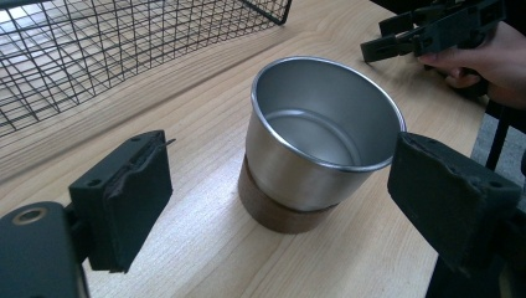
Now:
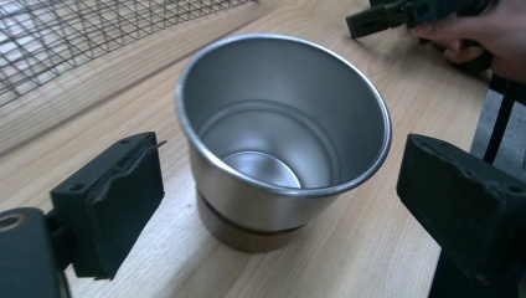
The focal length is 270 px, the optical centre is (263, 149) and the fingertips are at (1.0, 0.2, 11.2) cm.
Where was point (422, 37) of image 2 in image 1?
[427, 64]
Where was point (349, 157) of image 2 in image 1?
[370, 154]
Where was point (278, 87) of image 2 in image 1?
[313, 99]
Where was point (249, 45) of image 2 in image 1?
[296, 64]
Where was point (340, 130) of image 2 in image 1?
[362, 136]
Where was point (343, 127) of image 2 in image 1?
[365, 131]
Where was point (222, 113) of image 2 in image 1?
[269, 116]
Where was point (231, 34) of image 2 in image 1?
[262, 53]
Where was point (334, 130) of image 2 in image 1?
[356, 135]
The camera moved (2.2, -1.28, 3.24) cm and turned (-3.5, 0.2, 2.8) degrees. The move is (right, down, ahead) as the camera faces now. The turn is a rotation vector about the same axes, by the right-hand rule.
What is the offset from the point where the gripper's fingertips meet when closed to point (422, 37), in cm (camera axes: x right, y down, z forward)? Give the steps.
Same point in image 1: (427, 64)
Lens distortion: small
With the camera's turn undone = (427, 64) rotated by (3.5, -0.2, -2.8) degrees = (425, 38)
Shift in x = 425 − 422 = 3 px, too small to triangulate
Depth by eye ≈ 28.1 cm
Right of the camera ≈ 16.8 cm
Down from the camera ≈ -11.7 cm
Offset = (right, down, depth) − fingertips = (16.8, -11.7, 28.1) − (1.0, 0.2, 11.2) = (15.8, -11.9, 16.9) cm
Would closing now pinch that exact spot? no
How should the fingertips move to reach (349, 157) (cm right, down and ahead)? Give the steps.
Same point in image 1: (370, 154)
Lens distortion: small
With the camera's turn undone = (370, 154) rotated by (3.5, -0.2, -2.8) degrees = (369, 132)
Shift in y = 132 − 157 = -25 px
Pixels from centre = 132 − 149 = -17 px
Depth = (focal length × move down − pixels from centre × move ahead) / shift = (270 × (-1.28) − (-17) × 3.24) / (-25) = (-345.6 − (-55.08)) / (-25) = -290.52 / (-25) = 11.6 cm
Right of the camera = (x − centre x) × depth / focal length = (349 − 263) × 11.6 / 270 = 3.7 cm
Down from the camera = (y − centre y) × depth / focal length = (157 − 149) × 11.6 / 270 = 0.3 cm
Offset = (right, down, depth) − fingertips = (3.7, 0.3, 11.6) − (1.0, 0.2, 11.2) = (2.7, 0.1, 0.4) cm
Would closing now pinch that exact spot? maybe
